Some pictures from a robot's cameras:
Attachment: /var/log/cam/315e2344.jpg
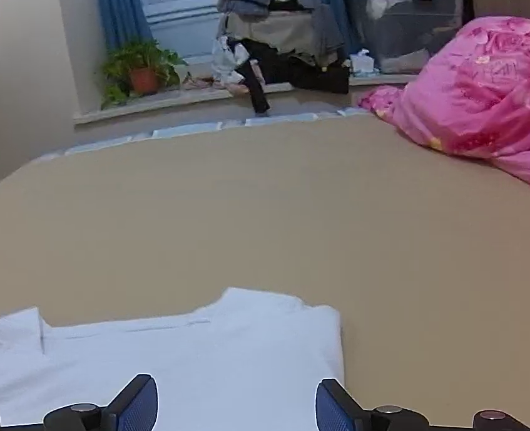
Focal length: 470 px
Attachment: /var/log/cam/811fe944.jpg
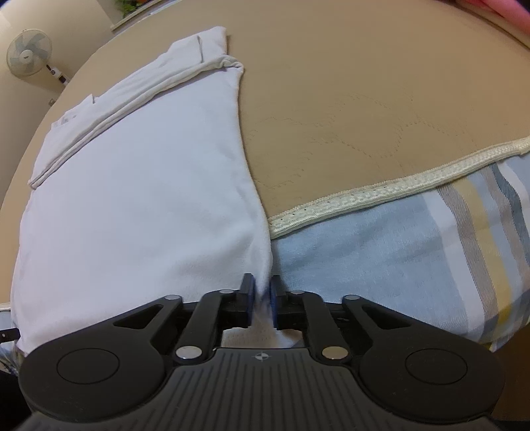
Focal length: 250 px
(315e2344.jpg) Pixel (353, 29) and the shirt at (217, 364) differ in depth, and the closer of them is the shirt at (217, 364).
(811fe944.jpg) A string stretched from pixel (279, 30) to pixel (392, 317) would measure 43.5 centimeters.
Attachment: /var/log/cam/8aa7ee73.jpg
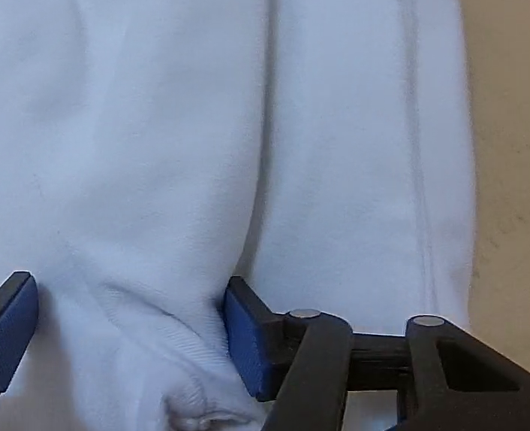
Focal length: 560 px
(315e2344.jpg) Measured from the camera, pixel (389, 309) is 49.7 centimeters away.
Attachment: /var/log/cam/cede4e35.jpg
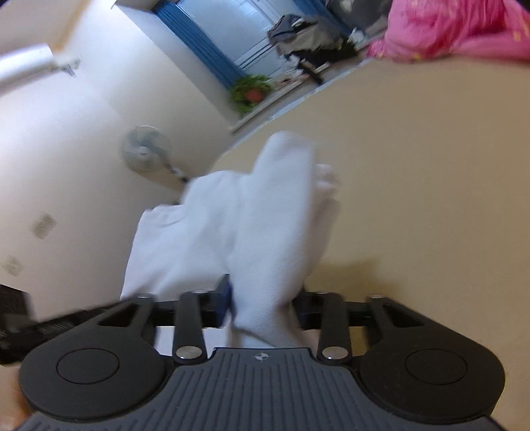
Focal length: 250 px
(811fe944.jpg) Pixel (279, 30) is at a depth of 32.2 centimeters.
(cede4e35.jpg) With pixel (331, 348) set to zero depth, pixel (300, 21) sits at 151.1 centimeters.
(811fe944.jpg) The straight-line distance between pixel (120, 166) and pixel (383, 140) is 25.3 centimeters.
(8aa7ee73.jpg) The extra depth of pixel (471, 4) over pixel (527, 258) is 3.0 centimeters.
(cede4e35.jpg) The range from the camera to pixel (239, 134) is 203.8 centimeters.
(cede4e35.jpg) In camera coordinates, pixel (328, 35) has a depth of 161.1 centimeters.
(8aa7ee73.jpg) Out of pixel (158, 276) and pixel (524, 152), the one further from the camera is pixel (524, 152).
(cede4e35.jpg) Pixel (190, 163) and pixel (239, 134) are 54.6 centimeters apart.
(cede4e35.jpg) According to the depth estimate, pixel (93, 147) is 167.2 centimeters from the camera.
